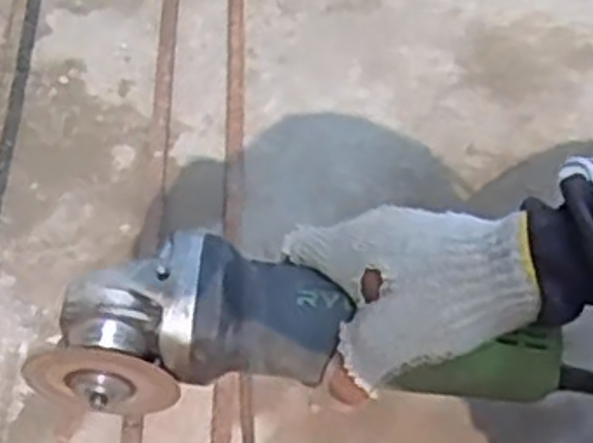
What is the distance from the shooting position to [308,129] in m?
0.822

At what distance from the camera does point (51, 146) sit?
0.797 m

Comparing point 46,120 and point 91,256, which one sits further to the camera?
point 46,120

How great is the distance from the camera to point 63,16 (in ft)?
2.933

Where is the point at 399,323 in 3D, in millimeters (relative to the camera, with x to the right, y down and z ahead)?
(51, 51, 489)

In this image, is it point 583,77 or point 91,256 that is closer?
point 91,256

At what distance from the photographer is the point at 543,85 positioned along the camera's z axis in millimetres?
879

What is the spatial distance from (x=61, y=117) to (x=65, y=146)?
36 mm

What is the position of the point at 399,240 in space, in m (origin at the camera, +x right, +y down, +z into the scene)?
(0.053, 0.010, 0.508)

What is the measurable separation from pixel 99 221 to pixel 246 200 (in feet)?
0.384

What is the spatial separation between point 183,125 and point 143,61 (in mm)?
85

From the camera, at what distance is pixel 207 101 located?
835 mm

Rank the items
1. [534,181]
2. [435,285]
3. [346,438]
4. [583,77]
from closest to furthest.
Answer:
[435,285] < [346,438] < [534,181] < [583,77]

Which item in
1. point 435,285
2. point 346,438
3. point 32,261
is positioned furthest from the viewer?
point 32,261

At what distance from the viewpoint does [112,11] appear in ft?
2.975

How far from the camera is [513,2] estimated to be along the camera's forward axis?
3.095 ft

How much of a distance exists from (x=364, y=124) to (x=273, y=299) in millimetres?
342

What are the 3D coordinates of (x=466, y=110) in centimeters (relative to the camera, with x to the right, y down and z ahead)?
(14.6, -9.6, 85.3)

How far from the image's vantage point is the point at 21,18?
862 millimetres

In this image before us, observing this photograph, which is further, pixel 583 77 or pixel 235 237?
pixel 583 77

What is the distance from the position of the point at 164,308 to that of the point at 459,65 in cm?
48.3

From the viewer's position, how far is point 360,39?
2.956 ft

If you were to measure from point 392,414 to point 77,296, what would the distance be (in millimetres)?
246
